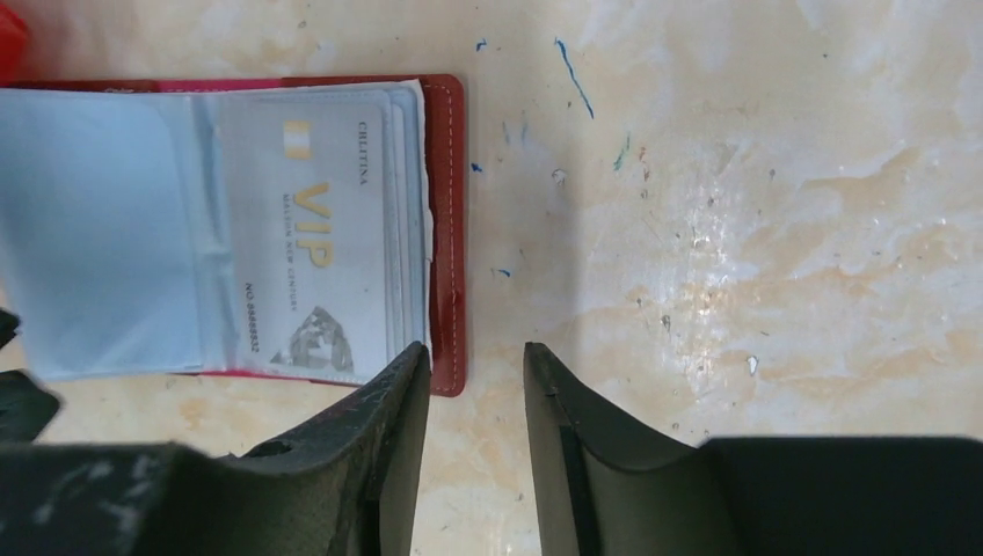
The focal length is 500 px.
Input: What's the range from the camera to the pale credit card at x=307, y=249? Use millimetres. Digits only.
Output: 160
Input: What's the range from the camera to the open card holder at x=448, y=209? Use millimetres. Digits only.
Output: 156
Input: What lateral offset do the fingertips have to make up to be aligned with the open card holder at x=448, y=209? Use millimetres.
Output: left 10
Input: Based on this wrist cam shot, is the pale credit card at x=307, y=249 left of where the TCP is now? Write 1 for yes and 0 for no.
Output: 1
